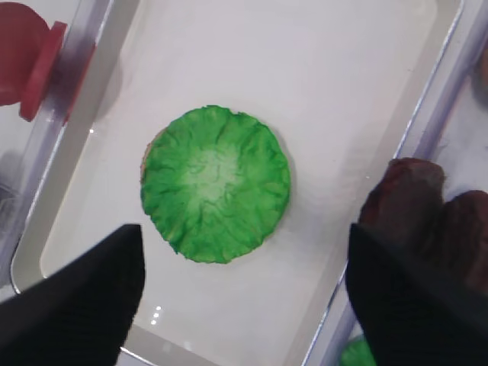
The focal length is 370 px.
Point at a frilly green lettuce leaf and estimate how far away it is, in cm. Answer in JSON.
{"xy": [216, 183], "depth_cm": 29.3}
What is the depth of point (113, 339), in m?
0.098
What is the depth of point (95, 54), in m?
0.306
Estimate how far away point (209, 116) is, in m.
0.294
